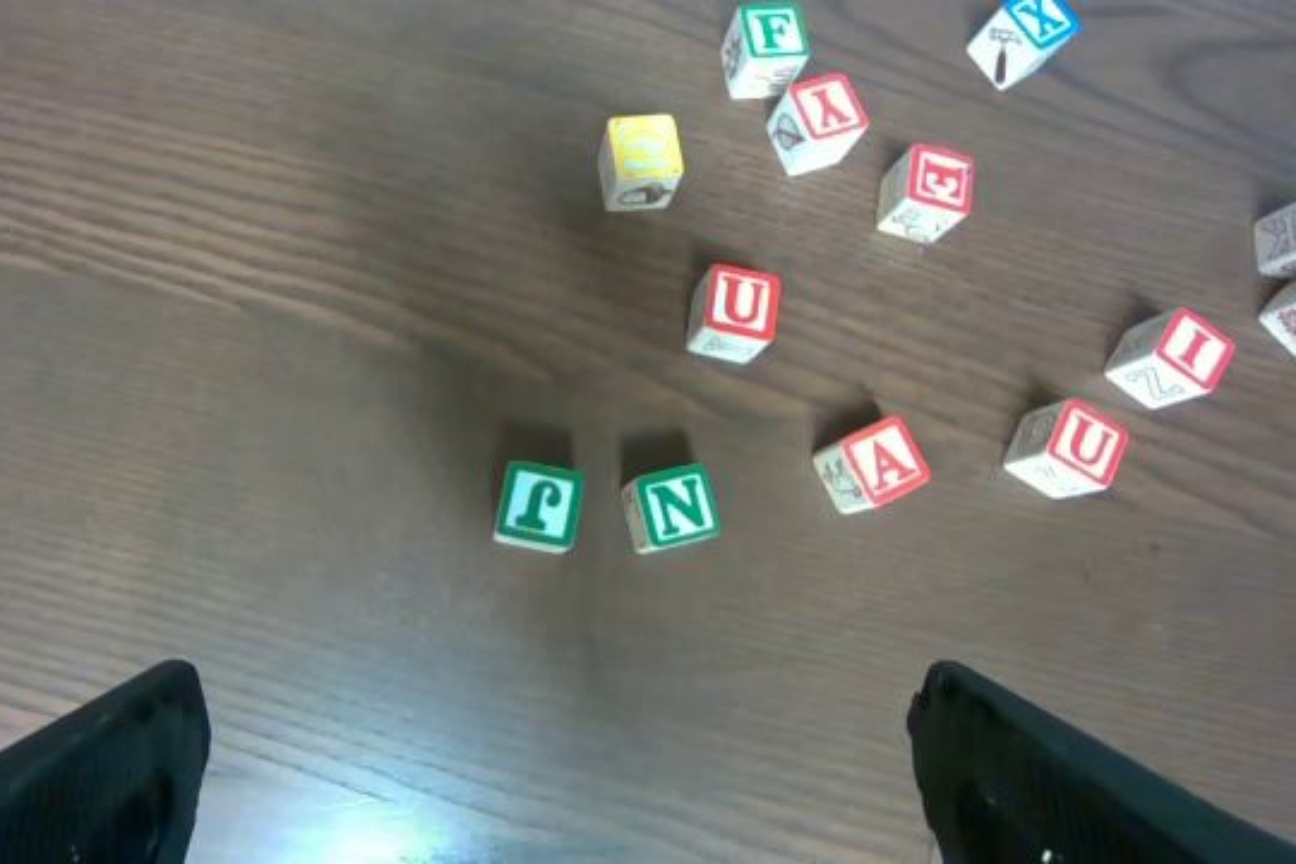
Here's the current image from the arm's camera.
is the yellow-topped cube at (639,159) too wide for a gripper opening of 17 millimetres? Write 1 for yes and 0 for no.
1
To get the yellow-topped cube at (639,159) over to the block at (1167,361), would it have to go right or left in the image?
right
For moving the block at (1167,361) to the yellow-topped cube at (639,159), state the direction in the image: up or down.
up
